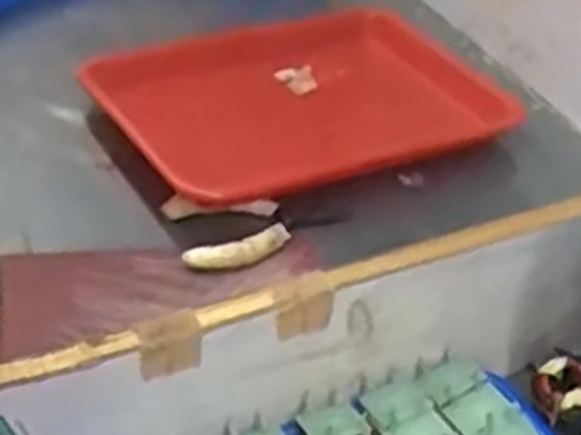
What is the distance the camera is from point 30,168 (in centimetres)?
86.9

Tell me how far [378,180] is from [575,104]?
239 millimetres

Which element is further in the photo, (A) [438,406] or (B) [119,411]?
(A) [438,406]

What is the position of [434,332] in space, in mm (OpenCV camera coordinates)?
(89, 70, 647)

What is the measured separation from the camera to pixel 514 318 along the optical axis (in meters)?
0.685

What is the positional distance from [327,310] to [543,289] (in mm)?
171

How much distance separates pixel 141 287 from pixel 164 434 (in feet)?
0.657

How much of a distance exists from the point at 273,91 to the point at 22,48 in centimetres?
26.5

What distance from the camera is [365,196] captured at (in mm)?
870

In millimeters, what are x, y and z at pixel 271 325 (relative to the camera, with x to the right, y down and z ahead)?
(-10, 58, 572)

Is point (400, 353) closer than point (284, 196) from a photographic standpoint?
Yes

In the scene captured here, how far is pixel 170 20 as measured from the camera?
123.7cm

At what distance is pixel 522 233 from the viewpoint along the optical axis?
63.6cm

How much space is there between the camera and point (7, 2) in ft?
3.457

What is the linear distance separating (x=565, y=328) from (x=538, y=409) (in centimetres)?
6.6

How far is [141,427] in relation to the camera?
57.0 centimetres

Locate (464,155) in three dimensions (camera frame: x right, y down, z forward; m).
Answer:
(0.152, -0.054, 0.908)

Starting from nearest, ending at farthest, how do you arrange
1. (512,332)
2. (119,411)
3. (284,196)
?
1. (119,411)
2. (512,332)
3. (284,196)

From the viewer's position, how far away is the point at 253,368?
58.4cm

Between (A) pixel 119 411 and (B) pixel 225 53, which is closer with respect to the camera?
(A) pixel 119 411

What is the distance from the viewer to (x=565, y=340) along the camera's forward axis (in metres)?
0.723

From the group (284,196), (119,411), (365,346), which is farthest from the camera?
(284,196)

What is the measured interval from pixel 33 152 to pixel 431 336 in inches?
15.46
